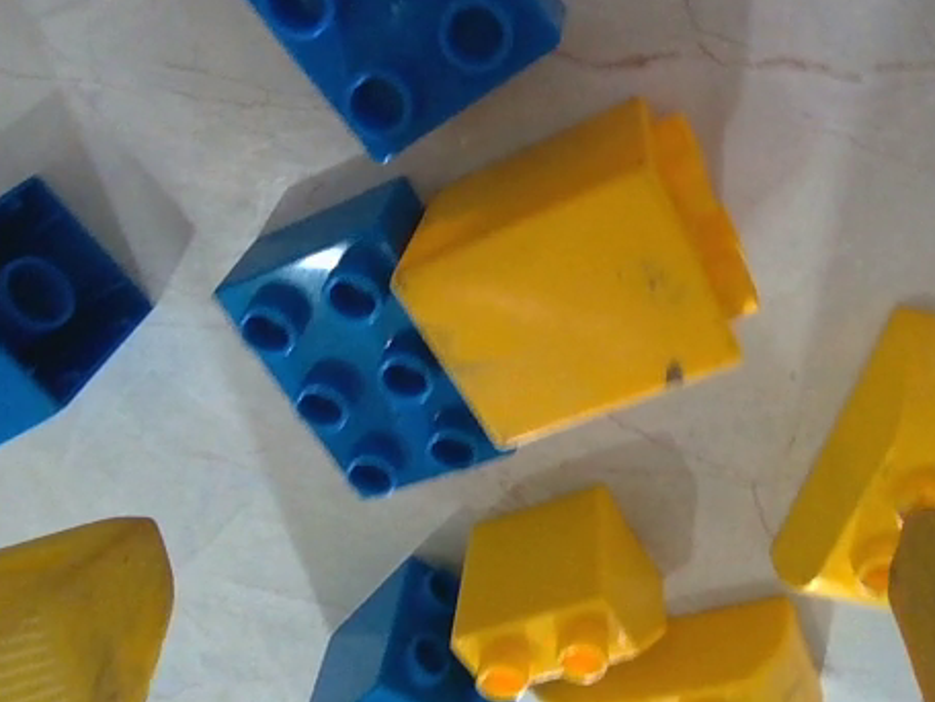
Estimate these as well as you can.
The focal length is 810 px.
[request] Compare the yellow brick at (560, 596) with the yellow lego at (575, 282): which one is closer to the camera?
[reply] the yellow lego
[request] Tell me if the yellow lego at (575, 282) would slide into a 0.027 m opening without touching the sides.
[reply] no
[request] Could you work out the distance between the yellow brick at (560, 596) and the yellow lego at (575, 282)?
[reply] approximately 0.071 m
